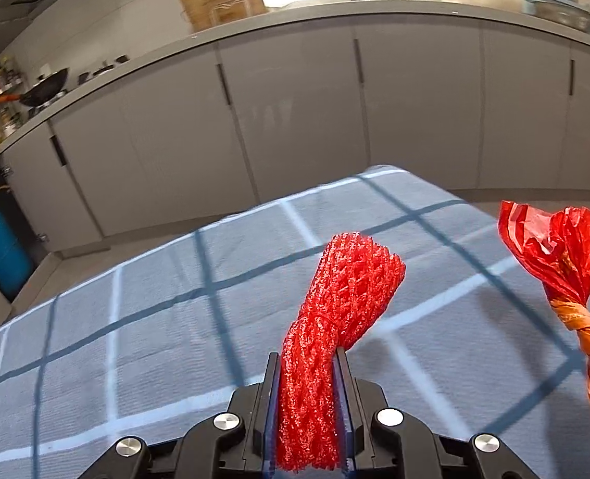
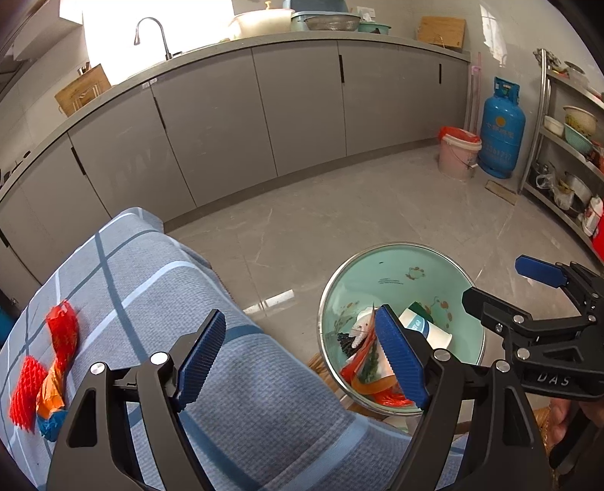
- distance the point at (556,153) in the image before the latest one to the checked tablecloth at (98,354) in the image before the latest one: 58.5 inches.
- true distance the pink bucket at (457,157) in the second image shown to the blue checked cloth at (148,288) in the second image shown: 55.4 inches.
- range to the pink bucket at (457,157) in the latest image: 40.2 inches.
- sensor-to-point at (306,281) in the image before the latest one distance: 10.4 inches.
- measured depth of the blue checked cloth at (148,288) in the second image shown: 7.4 inches.
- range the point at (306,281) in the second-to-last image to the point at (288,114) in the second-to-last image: 34.5 inches.
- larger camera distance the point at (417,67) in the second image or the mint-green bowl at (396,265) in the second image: The point at (417,67) in the second image.
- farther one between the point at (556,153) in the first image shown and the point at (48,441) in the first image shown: The point at (556,153) in the first image shown.
